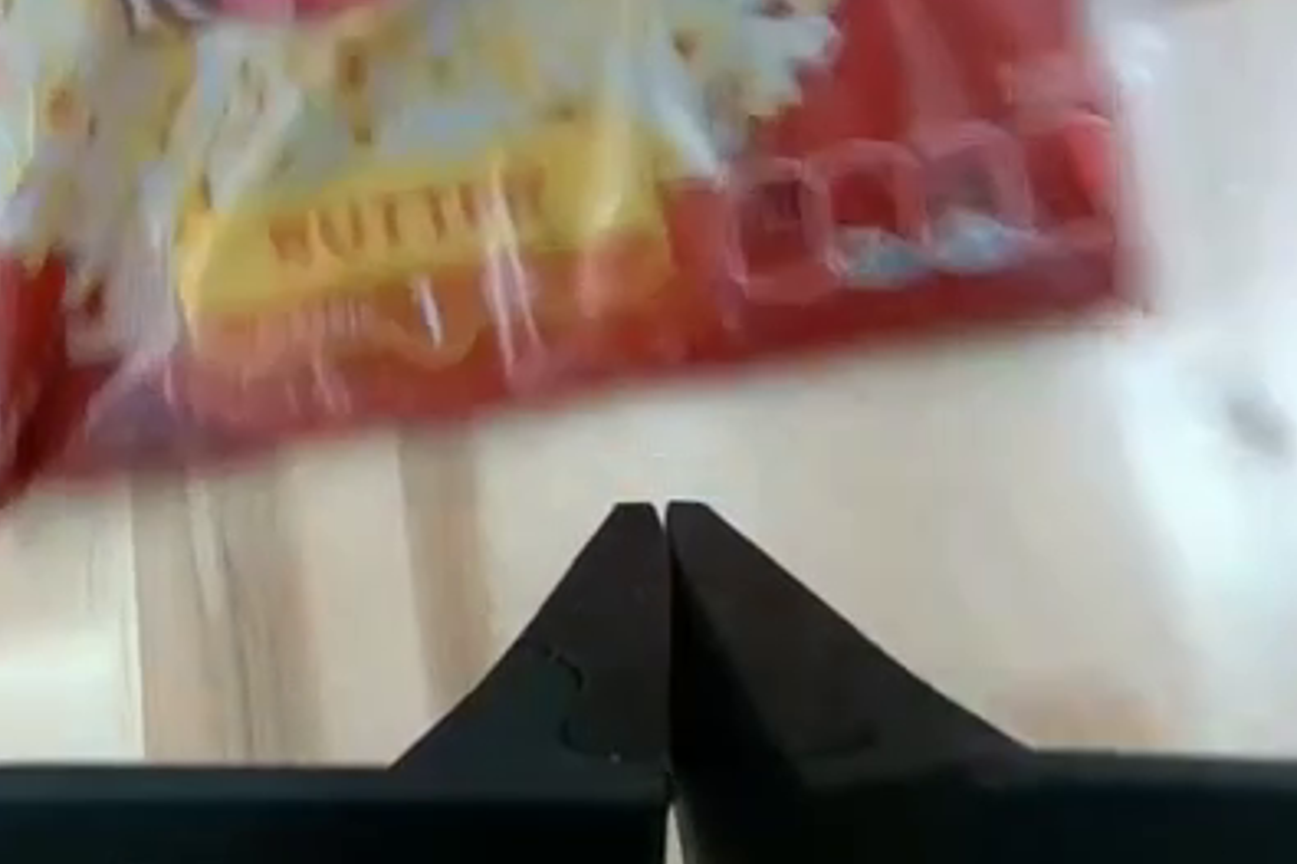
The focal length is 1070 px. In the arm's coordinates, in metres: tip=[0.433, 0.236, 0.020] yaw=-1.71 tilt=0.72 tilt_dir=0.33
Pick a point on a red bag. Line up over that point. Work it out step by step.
Red bag: pixel (352, 136)
Spot straight below the gripper: (702, 570)
Error right in the image ≈ -0.046 m
Error up in the image ≈ 0.060 m
Image right, in the arm's axes = (cos(yaw), sin(yaw)) = (cos(-1.71), sin(-1.71)) = (-0.139, -0.990)
Image up, in the arm's axes = (-sin(yaw), cos(yaw)) = (0.990, -0.139)
Move = error right × image right + error up × image up = -0.046 × (-0.139, -0.990) + 0.060 × (0.990, -0.139) = (0.066, 0.037) m
Target = tip + move = (0.433, 0.236) + (0.066, 0.037) = (0.499, 0.273) m
Length of the move = √(0.066² + 0.037²) = 0.076 m
Lined up before moving (within 0.02 m)? 0.076 ≥ 0.02, so no
